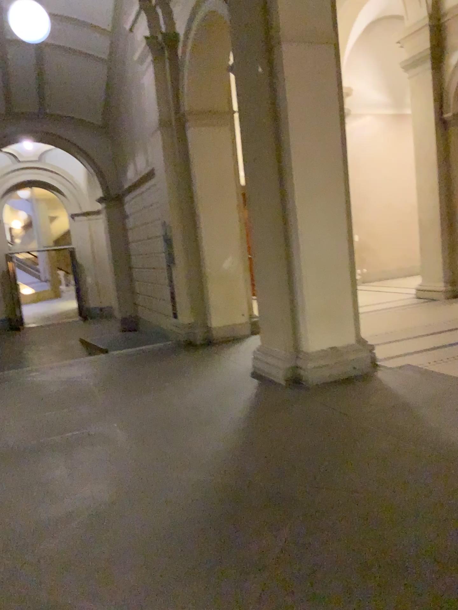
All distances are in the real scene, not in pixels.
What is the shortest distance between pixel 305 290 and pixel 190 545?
2.83 meters

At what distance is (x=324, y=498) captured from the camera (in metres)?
2.66

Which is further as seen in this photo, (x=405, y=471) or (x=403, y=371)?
(x=403, y=371)

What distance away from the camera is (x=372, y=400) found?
4102mm

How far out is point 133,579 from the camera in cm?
218

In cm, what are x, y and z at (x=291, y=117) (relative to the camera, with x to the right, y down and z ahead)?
(58, -167, 464)

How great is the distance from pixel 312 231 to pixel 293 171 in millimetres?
576

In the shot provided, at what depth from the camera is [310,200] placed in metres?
4.71

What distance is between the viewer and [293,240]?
15.4ft

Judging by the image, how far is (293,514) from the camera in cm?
254

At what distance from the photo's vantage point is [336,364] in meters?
4.77

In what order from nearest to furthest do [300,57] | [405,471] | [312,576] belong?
[312,576] < [405,471] < [300,57]

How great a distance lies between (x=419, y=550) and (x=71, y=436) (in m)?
2.71

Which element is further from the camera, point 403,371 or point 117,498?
point 403,371

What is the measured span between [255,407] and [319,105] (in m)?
2.81

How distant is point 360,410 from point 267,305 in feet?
4.81

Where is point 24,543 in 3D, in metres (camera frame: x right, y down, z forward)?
(-1.02, 1.23, 2.54)

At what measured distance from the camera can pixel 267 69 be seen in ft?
15.3

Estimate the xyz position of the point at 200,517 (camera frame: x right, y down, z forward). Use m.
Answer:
(-0.14, 1.13, 2.61)

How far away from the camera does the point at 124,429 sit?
4023mm

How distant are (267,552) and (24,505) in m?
1.51

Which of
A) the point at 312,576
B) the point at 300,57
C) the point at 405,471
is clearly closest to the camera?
the point at 312,576

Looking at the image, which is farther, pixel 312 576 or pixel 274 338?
pixel 274 338
